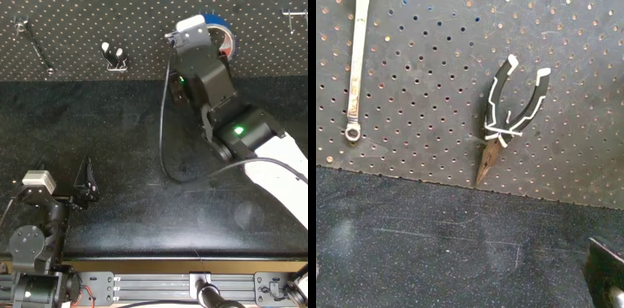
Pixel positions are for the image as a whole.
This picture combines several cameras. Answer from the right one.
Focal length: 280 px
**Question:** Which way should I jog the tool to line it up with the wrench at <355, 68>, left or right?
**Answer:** left

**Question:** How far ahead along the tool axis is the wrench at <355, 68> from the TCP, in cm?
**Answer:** 23.9 centimeters

